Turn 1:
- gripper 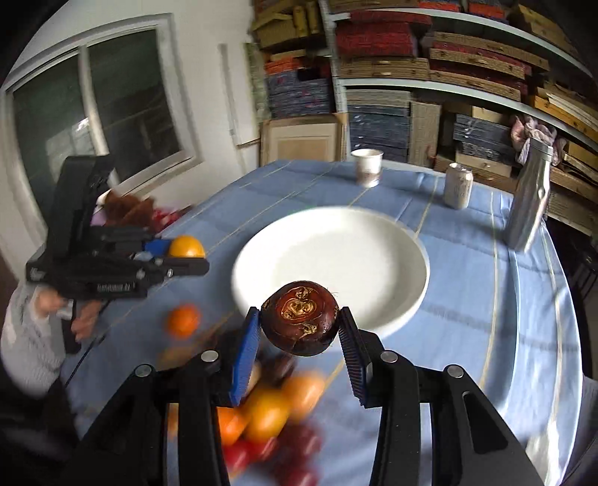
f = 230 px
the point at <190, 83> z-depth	1.01m.
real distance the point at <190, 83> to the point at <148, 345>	1.49m.
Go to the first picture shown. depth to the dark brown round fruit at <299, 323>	0.11m.
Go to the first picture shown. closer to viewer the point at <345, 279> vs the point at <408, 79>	The point at <345, 279>.
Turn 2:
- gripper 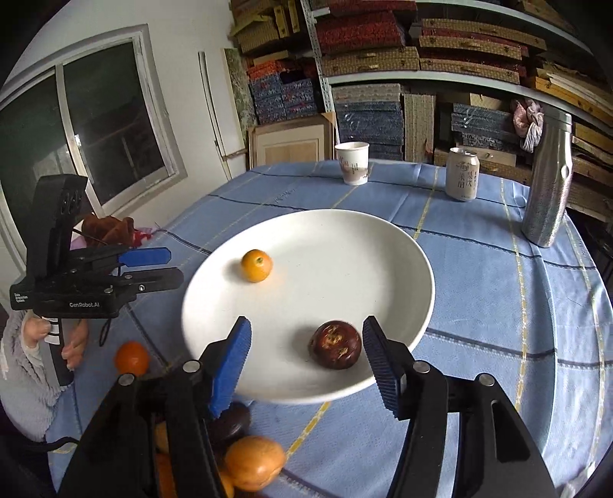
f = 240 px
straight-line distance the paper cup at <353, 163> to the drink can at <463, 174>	0.22m.
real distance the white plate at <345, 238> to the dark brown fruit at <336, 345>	0.16m.
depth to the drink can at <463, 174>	0.33m.
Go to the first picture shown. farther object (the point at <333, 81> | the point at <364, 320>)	The point at <333, 81>.
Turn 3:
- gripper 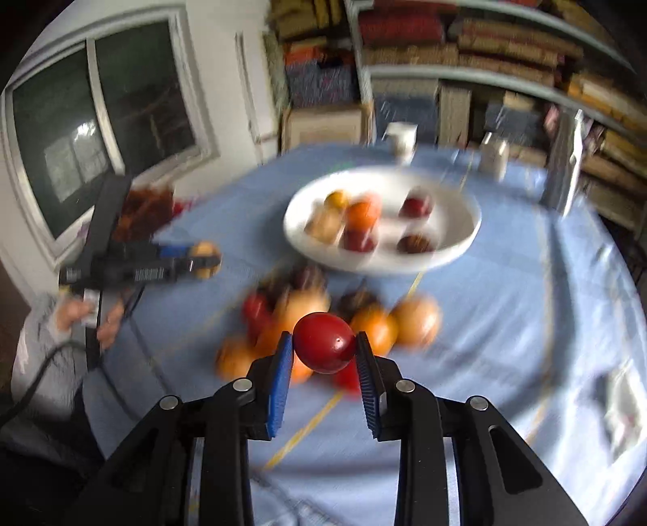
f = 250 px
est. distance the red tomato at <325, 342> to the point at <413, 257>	0.18m.
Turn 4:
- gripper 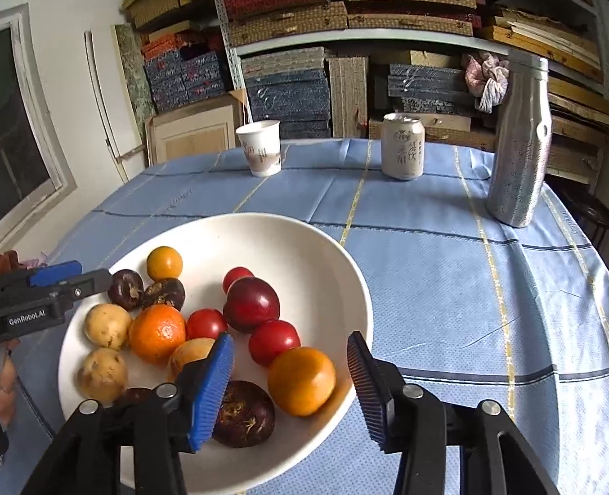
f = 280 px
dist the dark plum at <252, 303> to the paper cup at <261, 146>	0.32m.
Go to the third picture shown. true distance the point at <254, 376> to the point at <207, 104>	1.59m.
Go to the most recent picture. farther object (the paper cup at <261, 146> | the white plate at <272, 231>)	The paper cup.
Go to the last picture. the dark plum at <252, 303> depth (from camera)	0.18m.
